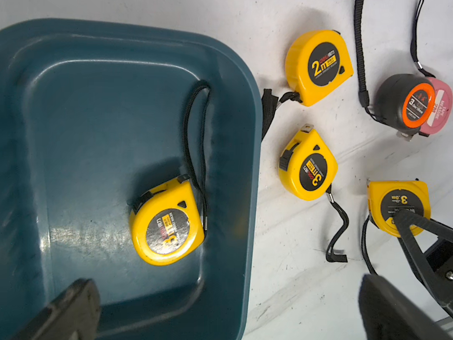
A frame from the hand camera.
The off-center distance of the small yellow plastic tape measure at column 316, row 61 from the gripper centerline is nine centimetres right.
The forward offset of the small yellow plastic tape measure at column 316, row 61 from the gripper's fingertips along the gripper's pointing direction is eighteen centimetres.
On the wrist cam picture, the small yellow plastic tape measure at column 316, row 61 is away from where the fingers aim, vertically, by three centimetres up.
